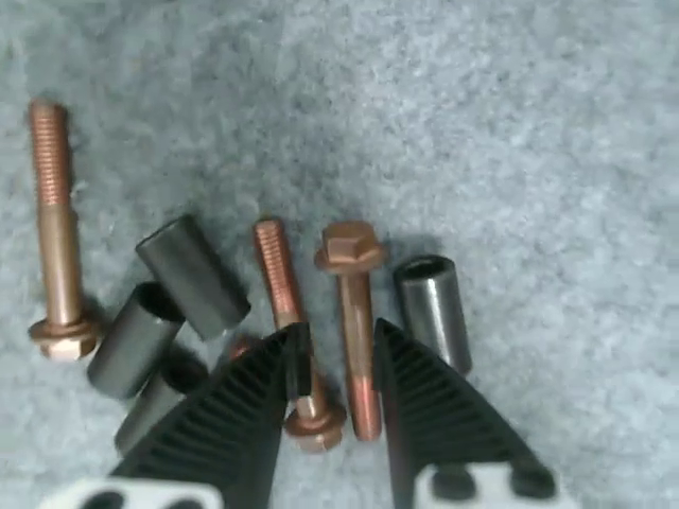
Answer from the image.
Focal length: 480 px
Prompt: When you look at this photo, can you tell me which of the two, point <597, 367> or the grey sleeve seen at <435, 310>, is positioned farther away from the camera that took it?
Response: point <597, 367>

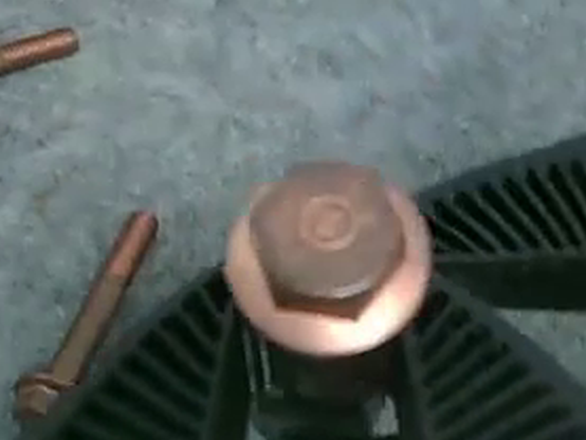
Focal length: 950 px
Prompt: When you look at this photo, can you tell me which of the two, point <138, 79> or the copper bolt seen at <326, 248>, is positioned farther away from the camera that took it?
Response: point <138, 79>

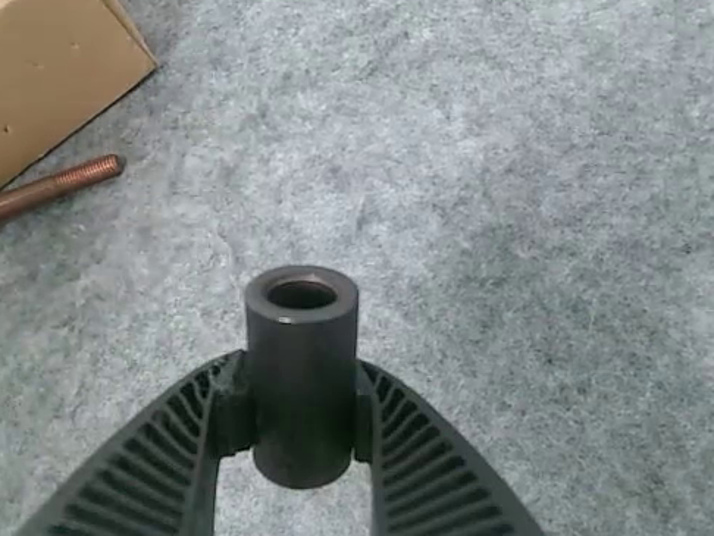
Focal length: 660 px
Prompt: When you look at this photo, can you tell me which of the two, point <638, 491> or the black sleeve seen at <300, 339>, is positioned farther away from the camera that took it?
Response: point <638, 491>

